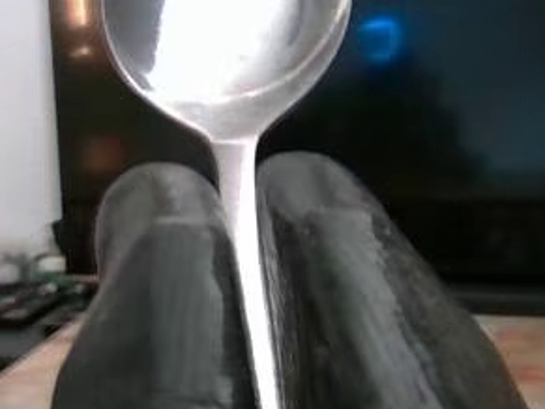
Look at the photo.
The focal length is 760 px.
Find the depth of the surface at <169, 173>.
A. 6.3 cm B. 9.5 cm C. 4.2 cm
B
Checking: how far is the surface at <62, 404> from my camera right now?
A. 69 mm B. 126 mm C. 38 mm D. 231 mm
A
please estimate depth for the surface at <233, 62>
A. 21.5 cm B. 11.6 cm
B
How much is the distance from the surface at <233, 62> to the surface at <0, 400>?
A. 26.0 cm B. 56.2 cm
B
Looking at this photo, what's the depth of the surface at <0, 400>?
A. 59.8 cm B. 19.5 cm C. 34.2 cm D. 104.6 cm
A
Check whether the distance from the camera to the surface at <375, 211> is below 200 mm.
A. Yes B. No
A
